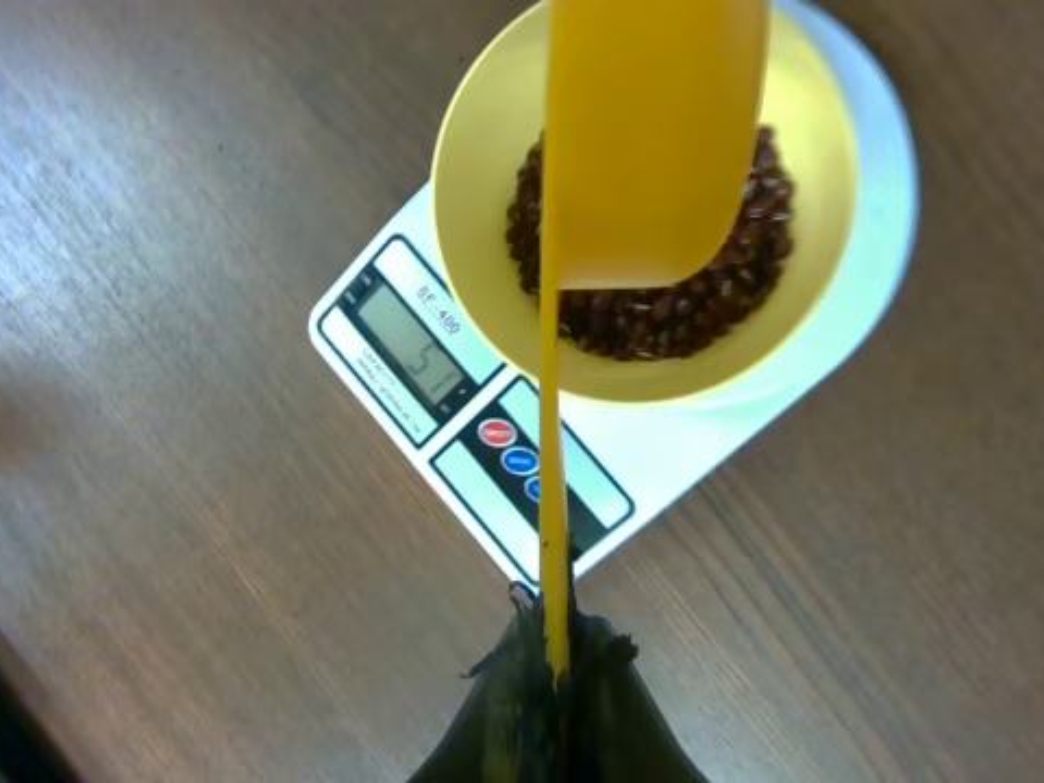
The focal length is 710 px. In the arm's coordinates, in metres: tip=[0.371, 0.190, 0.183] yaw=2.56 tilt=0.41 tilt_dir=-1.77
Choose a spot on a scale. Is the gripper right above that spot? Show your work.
Scale: at (449, 399)
Spot straight below the gripper: (645, 463)
Gap right in the picture ~ -0.078 m
Gap up in the picture ~ 0.022 m
Picture right, in the arm's axes = (cos(yaw), sin(yaw)) = (cos(2.56), sin(2.56)) = (-0.836, 0.549)
Picture up, in the arm's axes = (-sin(yaw), cos(yaw)) = (-0.549, -0.836)
Move = gap right * picture right + gap up * picture up = -0.078 * (-0.836, 0.549) + 0.022 * (-0.549, -0.836) = (0.053, -0.061) m
New position = tip + move = (0.371, 0.190) + (0.053, -0.061) = (0.424, 0.129) m
Distance to move = sqrt(0.053**2 + (-0.061)**2) = 0.081 m
Lined up (within 0.02 m)? 0.081 >= 0.02, so no
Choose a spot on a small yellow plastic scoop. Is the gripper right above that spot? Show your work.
Small yellow plastic scoop: at (642, 218)
Spot straight below the gripper: (645, 463)
Gap right in the picture ~ 0.008 m
Gap up in the picture ~ 0.058 m
Picture right, in the arm's axes = (cos(yaw), sin(yaw)) = (cos(2.56), sin(2.56)) = (-0.836, 0.549)
Picture up, in the arm's axes = (-sin(yaw), cos(yaw)) = (-0.549, -0.836)
Move = gap right * picture right + gap up * picture up = 0.008 * (-0.836, 0.549) + 0.058 * (-0.549, -0.836) = (-0.039, -0.044) m
New position = tip + move = (0.371, 0.190) + (-0.039, -0.044) = (0.332, 0.146) m
Distance to move = sqrt((-0.039)**2 + (-0.044)**2) = 0.059 m
Lined up (within 0.02 m)? 0.059 >= 0.02, so no
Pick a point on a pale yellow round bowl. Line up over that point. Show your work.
Pale yellow round bowl: at (492, 127)
Spot straight below the gripper: (645, 463)
Gap right in the picture ~ -0.046 m
Gap up in the picture ~ 0.110 m
Picture right, in the arm's axes = (cos(yaw), sin(yaw)) = (cos(2.56), sin(2.56)) = (-0.836, 0.549)
Picture up, in the arm's axes = (-sin(yaw), cos(yaw)) = (-0.549, -0.836)
Move = gap right * picture right + gap up * picture up = -0.046 * (-0.836, 0.549) + 0.110 * (-0.549, -0.836) = (-0.022, -0.117) m
New position = tip + move = (0.371, 0.190) + (-0.022, -0.117) = (0.349, 0.073) m
Distance to move = sqrt((-0.022)**2 + (-0.117)**2) = 0.119 m
Lined up before the move (within 0.02 m)? 0.119 >= 0.02, so no
